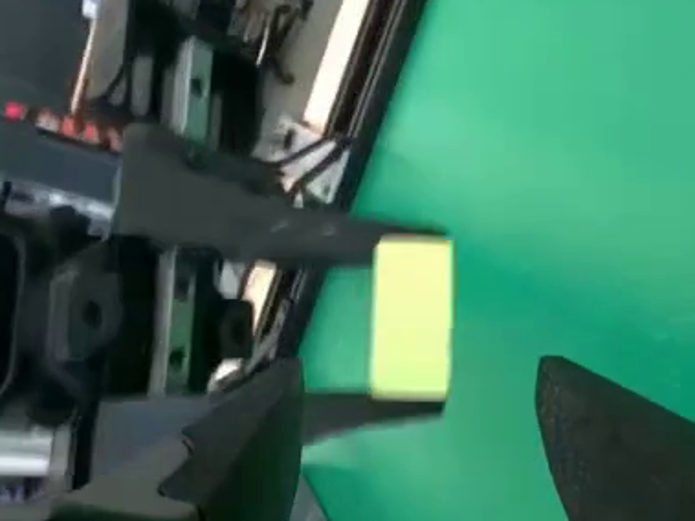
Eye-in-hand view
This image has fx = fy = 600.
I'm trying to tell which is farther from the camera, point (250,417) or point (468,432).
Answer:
Of point (250,417) and point (468,432), the one farther from the camera is point (468,432).
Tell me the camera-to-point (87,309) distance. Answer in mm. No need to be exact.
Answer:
Along the camera's viewing axis, point (87,309) is 158mm out.
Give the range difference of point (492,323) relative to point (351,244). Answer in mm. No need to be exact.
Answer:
The distance from the camera to point (492,323) exceeds that to point (351,244) by 211mm.
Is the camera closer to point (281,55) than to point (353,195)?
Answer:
no
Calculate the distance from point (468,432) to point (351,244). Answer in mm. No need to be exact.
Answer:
Point (351,244) lies at a distance from point (468,432) of about 241mm.
